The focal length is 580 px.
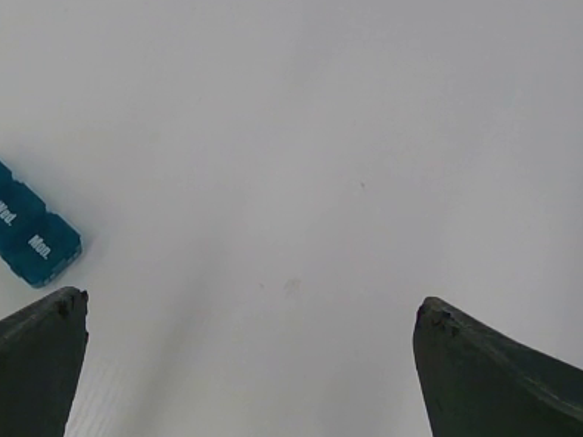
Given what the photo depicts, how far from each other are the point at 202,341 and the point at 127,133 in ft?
0.48

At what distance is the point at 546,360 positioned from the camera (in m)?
0.10

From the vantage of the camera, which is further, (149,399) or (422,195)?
(422,195)

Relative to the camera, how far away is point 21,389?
10.8 cm

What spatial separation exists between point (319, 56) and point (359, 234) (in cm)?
14.1

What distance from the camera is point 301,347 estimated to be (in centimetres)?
36.0

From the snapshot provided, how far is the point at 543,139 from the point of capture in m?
0.46

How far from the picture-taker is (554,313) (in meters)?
0.41

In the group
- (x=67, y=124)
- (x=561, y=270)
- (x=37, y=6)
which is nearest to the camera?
(x=67, y=124)

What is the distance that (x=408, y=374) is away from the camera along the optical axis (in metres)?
0.37

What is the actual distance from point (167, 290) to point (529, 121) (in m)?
0.31

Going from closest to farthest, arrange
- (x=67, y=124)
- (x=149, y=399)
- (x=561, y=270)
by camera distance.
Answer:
(x=149, y=399) → (x=67, y=124) → (x=561, y=270)

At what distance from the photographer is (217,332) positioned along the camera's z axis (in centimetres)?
35.1

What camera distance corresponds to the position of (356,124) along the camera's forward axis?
427 millimetres

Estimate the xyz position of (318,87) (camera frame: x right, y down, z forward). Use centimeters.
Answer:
(1.9, -9.6, 43.1)

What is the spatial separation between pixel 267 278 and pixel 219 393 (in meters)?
0.08

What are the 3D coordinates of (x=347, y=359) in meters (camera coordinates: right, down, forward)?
(0.035, 0.089, 0.365)

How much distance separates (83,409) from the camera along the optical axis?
31.7 cm

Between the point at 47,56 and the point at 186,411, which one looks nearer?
the point at 186,411

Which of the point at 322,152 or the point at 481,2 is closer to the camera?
the point at 322,152

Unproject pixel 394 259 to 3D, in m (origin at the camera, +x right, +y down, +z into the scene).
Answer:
(0.070, 0.028, 0.397)

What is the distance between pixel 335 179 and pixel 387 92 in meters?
0.09

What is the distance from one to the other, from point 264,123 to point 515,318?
22.0 cm
